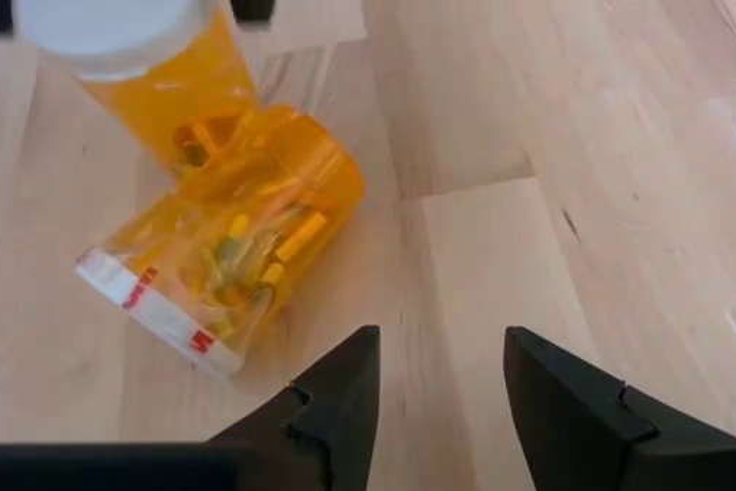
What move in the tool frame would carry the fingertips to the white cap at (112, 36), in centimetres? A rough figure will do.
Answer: 7 centimetres left, 7 centimetres up, 1 centimetre forward
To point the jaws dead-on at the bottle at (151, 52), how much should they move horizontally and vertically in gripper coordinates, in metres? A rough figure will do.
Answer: 0.07 metres left, 0.06 metres up
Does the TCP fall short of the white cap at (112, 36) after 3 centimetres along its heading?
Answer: No
